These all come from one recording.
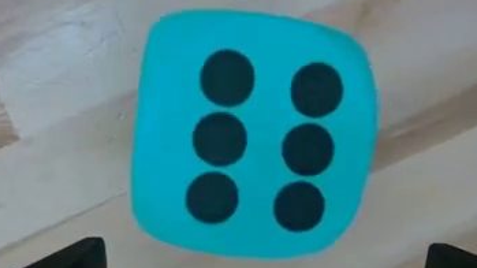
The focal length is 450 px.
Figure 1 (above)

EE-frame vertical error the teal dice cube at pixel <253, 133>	Up: 21 millimetres.
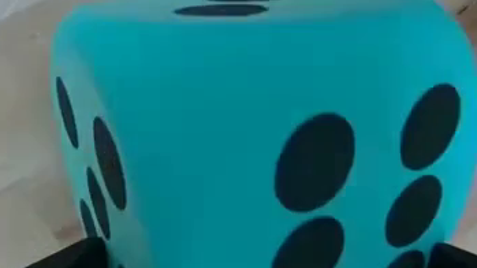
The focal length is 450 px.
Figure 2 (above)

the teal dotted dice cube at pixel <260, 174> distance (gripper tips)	44 millimetres.
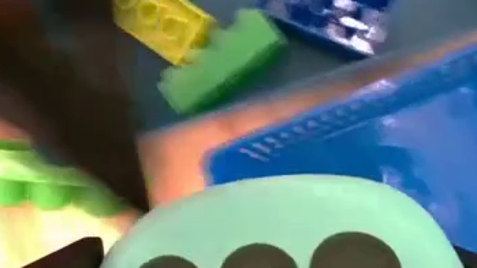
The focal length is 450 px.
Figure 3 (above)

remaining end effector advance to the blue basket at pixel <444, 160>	127 millimetres.
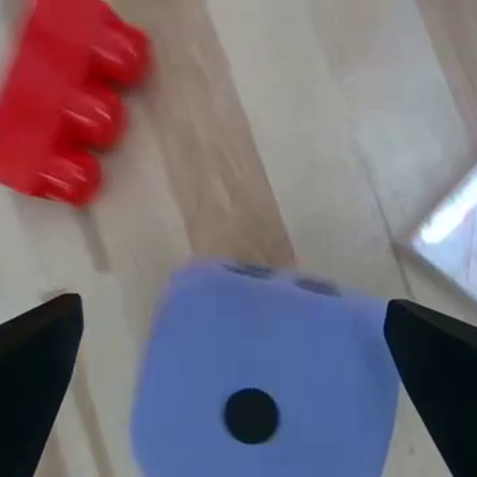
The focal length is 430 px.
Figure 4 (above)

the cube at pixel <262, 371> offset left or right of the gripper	Right: 9 millimetres.
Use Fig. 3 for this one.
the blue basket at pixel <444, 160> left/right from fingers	Right: 105 millimetres.
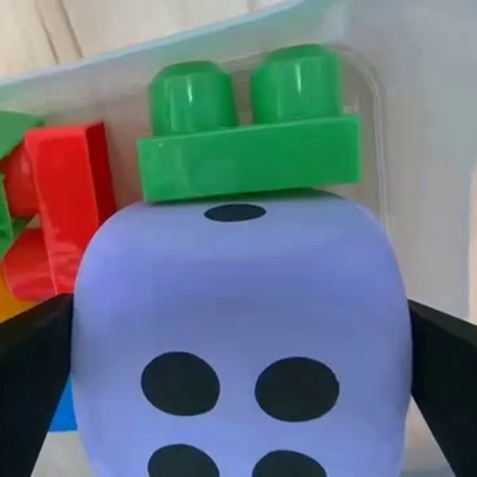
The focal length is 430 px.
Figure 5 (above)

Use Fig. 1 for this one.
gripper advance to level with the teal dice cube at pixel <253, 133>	41 millimetres.
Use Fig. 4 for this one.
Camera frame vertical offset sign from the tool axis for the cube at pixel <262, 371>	Down.
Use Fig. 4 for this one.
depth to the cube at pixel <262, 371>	128 millimetres.
